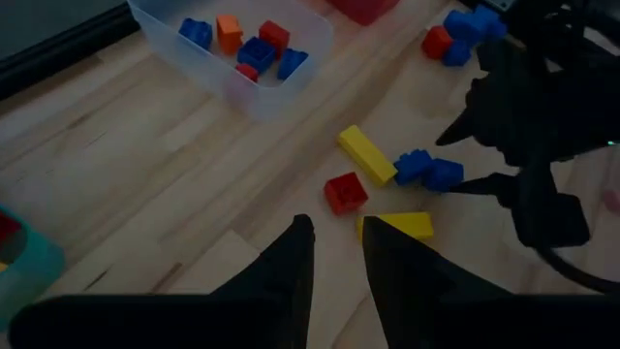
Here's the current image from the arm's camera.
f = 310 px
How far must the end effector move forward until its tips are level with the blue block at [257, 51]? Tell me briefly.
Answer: The blue block at [257, 51] is 11.6 inches ahead.
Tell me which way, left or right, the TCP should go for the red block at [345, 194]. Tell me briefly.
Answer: From what I can see, right.
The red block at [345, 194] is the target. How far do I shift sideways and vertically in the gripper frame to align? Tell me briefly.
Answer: It's 0.8 inches right and 2.5 inches down.
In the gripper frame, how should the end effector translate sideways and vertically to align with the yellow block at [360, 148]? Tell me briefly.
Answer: It's 1.7 inches right and 1.3 inches down.
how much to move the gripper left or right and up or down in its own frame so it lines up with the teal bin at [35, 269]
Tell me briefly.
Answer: The gripper should go 8.2 inches left and 3.2 inches down.
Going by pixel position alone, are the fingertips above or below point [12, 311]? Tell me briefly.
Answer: In the shot, the fingertips are above point [12, 311].
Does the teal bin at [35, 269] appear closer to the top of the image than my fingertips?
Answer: No.
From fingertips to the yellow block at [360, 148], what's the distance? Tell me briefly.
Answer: It's 9.5 inches.
